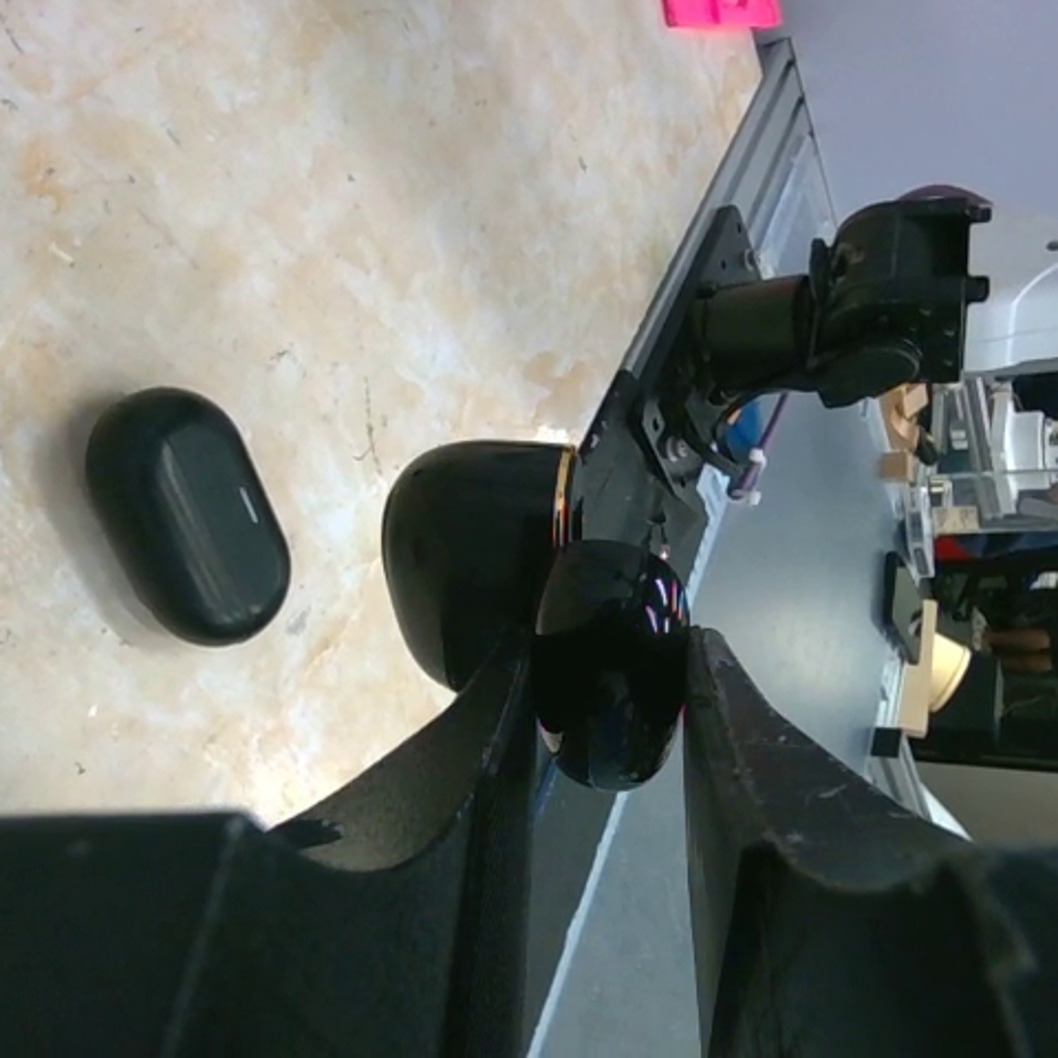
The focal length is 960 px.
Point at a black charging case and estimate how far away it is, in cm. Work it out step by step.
Pixel: (175, 486)
Endpoints: (130, 398), (250, 636)
Size in pixels = sqrt((250 - 130)^2 + (636 - 398)^2) = 267 px
Actual size ≈ 6.4 cm
Depth = focal length * actual size / size in pixels = 960 * 6.4 / 267 = 23.0 cm
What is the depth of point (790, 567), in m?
0.668
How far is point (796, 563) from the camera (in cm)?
68.1
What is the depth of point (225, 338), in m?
0.263
